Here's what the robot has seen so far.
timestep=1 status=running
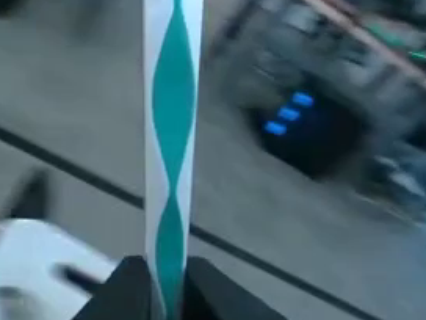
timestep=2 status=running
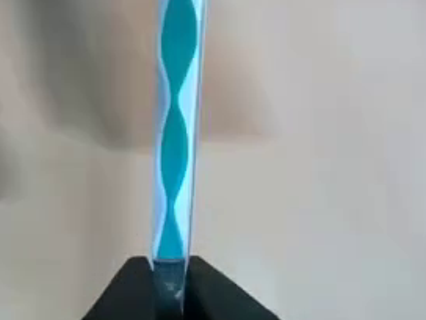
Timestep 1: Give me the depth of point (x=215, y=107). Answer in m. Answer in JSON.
{"answer_m": 3.72}
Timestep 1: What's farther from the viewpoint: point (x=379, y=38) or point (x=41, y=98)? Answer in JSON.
{"answer": "point (x=379, y=38)"}
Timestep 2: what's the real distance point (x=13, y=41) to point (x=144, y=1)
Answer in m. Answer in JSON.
{"answer_m": 0.05}
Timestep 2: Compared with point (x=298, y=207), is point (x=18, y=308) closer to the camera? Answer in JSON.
{"answer": true}
